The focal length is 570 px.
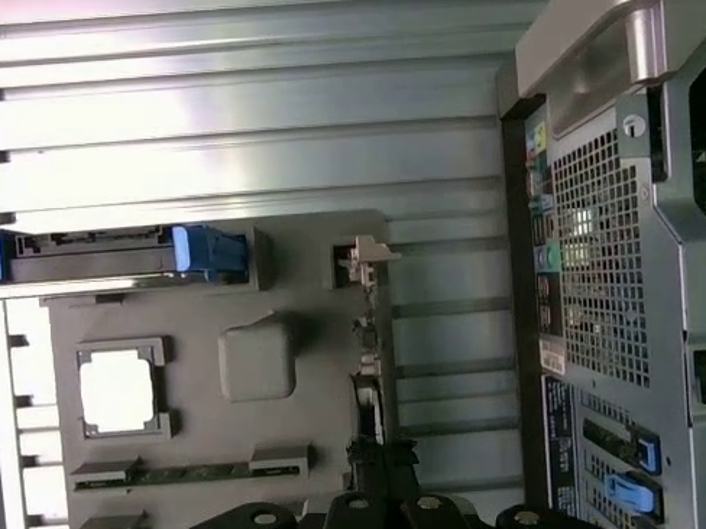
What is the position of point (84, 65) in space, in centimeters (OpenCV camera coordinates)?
(-17.4, -12.9, 37.3)

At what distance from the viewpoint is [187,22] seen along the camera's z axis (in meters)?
0.373

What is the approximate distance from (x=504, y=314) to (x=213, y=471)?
210mm

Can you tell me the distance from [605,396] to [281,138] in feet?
0.801

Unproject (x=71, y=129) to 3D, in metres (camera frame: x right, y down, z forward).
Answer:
(-0.183, -0.088, 0.372)

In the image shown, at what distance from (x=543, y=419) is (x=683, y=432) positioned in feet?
0.496

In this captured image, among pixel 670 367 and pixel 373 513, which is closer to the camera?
pixel 373 513

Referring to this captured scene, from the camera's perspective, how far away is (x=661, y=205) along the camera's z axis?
22.1 cm

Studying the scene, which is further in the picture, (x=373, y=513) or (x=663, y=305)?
(x=663, y=305)

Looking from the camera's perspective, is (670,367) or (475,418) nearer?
(670,367)

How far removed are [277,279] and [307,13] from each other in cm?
17.2

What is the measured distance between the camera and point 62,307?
0.359 metres

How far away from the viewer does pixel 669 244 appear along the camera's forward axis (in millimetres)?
212

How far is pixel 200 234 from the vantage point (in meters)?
0.215

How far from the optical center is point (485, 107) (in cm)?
37.3

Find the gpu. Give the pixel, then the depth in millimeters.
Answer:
(369, 375), 298 millimeters

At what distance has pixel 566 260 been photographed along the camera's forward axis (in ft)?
1.017

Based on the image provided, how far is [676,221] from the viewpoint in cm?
21.3
